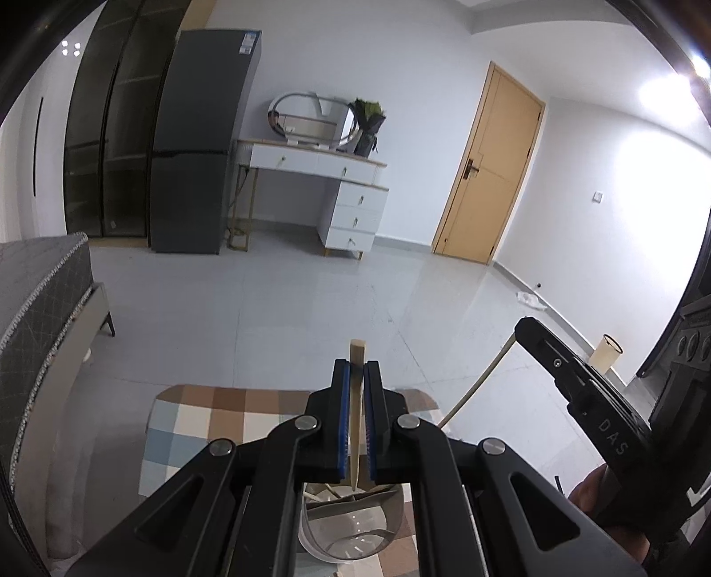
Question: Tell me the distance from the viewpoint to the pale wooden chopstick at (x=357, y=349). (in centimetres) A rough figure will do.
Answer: 12 centimetres

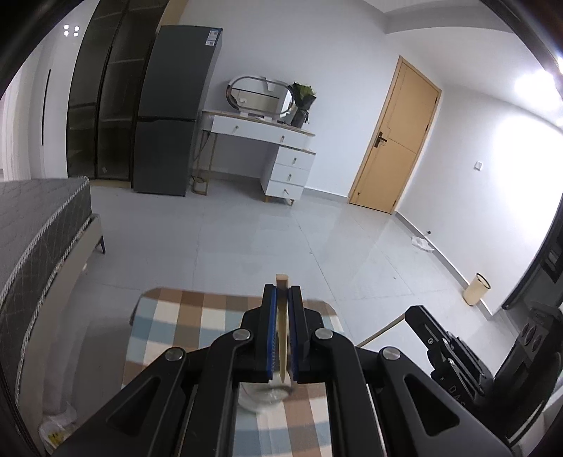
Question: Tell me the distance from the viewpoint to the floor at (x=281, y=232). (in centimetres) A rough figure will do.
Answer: 166 centimetres

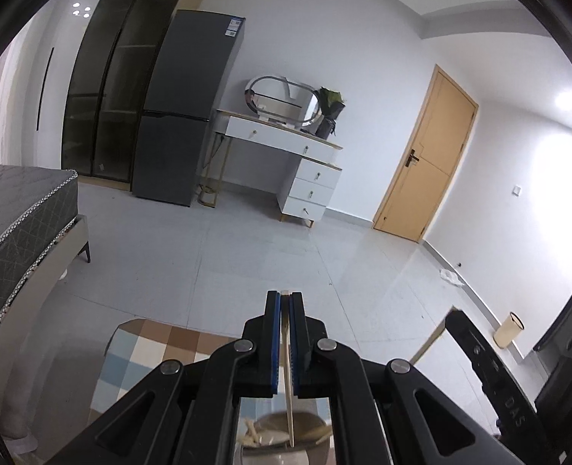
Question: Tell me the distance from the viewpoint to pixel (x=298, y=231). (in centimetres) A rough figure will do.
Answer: 188 centimetres

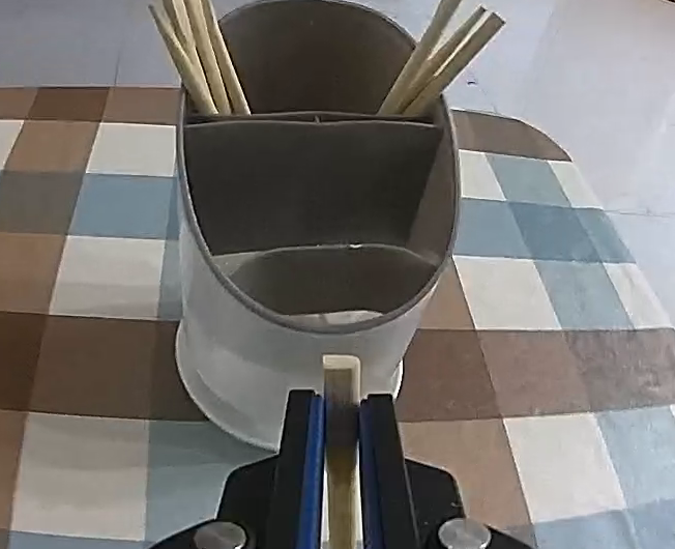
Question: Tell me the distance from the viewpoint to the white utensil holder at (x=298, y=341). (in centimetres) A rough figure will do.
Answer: 23 centimetres

